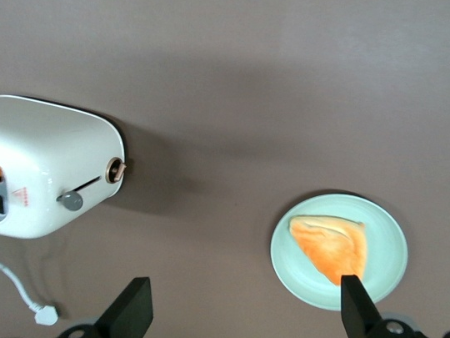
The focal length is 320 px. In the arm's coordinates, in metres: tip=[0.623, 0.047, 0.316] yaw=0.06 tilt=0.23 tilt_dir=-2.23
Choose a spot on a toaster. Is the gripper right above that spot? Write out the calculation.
Toaster: at (49, 165)
Where the gripper would land: (297, 133)
Offset right in the image ≈ -0.266 m
Offset up in the image ≈ -0.006 m
Image right, in the arm's axes = (cos(yaw), sin(yaw)) = (cos(0.06), sin(0.06)) = (0.998, 0.060)
Image up, in the arm's axes = (-sin(yaw), cos(yaw)) = (-0.060, 0.998)
Move = offset right * image right + offset up * image up = -0.266 * (0.998, 0.060) + (-0.006) * (-0.060, 0.998) = (-0.265, -0.022) m
Goal = tip + move = (0.623, 0.047) + (-0.265, -0.022) = (0.358, 0.025) m
Length of the move = sqrt((-0.265)^2 + (-0.022)^2) = 0.266 m
Lined up (within 0.02 m)? 0.266 >= 0.02, so no
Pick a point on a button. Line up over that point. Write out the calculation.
Button: at (70, 202)
Where the gripper would land: (297, 133)
Offset right in the image ≈ -0.248 m
Offset up in the image ≈ -0.049 m
Image right, in the arm's axes = (cos(yaw), sin(yaw)) = (cos(0.06), sin(0.06)) = (0.998, 0.060)
Image up, in the arm's axes = (-sin(yaw), cos(yaw)) = (-0.060, 0.998)
Move = offset right * image right + offset up * image up = -0.248 * (0.998, 0.060) + (-0.049) * (-0.060, 0.998) = (-0.245, -0.064) m
Goal = tip + move = (0.623, 0.047) + (-0.245, -0.064) = (0.378, -0.017) m
Length of the move = sqrt((-0.245)^2 + (-0.064)^2) = 0.253 m
Already lined up (within 0.02 m)? 0.253 >= 0.02, so no
